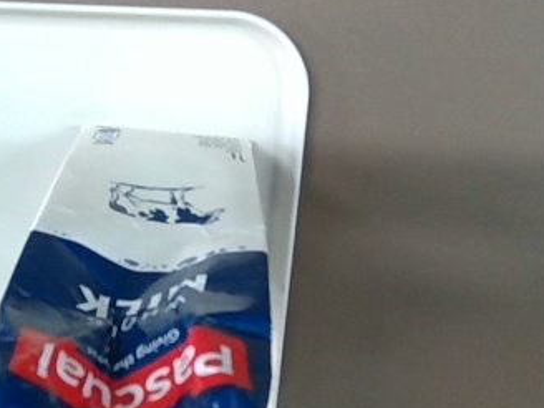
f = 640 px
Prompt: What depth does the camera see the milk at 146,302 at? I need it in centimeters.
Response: About 14 centimetres.

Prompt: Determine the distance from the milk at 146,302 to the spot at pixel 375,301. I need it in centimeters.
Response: About 19 centimetres.

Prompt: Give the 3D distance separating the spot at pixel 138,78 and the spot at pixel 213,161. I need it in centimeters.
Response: About 7 centimetres.

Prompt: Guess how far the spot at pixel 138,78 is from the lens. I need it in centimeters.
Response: About 28 centimetres.

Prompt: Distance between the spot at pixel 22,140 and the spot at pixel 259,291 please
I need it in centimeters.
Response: About 18 centimetres.

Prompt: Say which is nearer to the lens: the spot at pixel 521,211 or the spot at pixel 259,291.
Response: The spot at pixel 259,291.

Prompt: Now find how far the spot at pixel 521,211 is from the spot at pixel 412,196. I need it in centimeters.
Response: About 5 centimetres.

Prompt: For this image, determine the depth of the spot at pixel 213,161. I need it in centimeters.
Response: About 23 centimetres.

